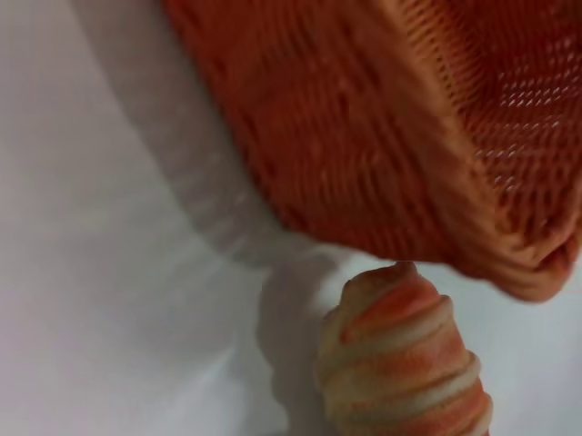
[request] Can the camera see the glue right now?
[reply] No.
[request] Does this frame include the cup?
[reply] No.
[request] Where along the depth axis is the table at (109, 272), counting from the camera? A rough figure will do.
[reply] Maybe 0.17 meters.
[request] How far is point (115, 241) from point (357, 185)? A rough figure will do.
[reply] Estimated: 0.08 meters.
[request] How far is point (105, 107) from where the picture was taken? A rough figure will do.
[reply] Depth: 0.18 meters.
